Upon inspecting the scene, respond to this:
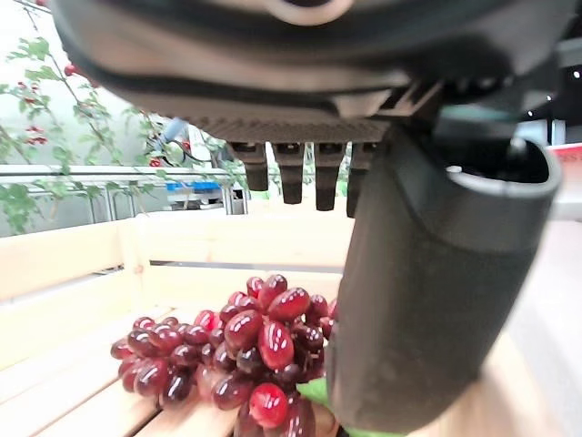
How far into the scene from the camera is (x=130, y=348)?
21.5 cm

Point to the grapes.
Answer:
(227, 356)

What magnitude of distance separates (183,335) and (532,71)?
0.246m

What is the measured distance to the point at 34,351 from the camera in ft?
0.893

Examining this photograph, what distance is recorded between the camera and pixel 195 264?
14.20 inches

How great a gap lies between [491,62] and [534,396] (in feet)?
0.490

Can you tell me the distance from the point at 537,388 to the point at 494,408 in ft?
0.138

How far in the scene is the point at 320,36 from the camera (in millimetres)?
45

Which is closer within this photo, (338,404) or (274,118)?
(274,118)

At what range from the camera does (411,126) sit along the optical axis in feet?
0.194

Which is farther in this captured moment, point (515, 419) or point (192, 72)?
point (515, 419)

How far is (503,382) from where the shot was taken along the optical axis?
0.130 m

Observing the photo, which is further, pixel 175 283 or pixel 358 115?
pixel 175 283

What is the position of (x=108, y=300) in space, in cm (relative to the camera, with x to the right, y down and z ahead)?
(-24.5, 9.3, 34.7)

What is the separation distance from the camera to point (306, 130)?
2.74 inches

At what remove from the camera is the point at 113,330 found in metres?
0.318

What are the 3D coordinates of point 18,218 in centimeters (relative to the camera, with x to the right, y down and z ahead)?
(-74.6, -2.2, 71.5)

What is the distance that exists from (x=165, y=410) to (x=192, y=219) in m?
0.217
